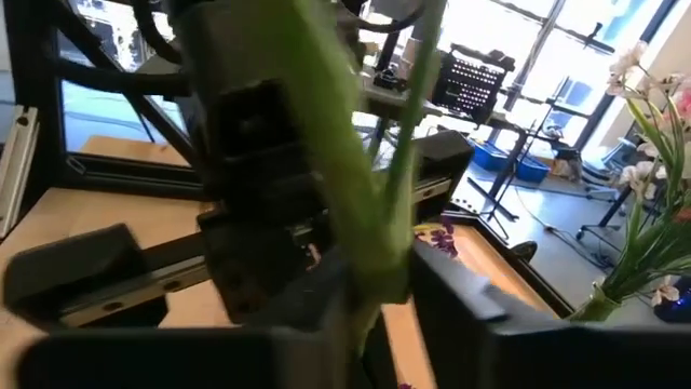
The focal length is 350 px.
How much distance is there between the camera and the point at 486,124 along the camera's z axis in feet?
8.10

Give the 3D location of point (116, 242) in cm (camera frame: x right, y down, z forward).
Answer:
(-8.1, 1.6, 11.9)

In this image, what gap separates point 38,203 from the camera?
0.43m

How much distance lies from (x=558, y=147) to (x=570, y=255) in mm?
2233

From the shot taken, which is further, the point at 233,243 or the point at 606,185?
the point at 606,185

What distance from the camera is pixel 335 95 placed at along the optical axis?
0.09 meters

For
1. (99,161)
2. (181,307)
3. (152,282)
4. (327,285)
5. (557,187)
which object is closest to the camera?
(327,285)

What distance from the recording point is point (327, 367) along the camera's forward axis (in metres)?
0.06

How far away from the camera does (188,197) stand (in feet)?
1.73

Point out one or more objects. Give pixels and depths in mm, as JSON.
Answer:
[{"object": "thick green stem", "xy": [356, 195], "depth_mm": 94}]

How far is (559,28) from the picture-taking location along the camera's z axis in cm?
356.8

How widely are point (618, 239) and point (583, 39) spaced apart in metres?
2.13

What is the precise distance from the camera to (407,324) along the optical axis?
44.0cm

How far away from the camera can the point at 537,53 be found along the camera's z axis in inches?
144.03

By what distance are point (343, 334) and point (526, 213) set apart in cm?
362.7

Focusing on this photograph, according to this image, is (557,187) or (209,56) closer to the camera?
(209,56)

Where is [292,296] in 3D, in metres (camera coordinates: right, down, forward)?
(-0.012, 0.020, 0.069)

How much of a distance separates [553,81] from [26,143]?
177.21 inches
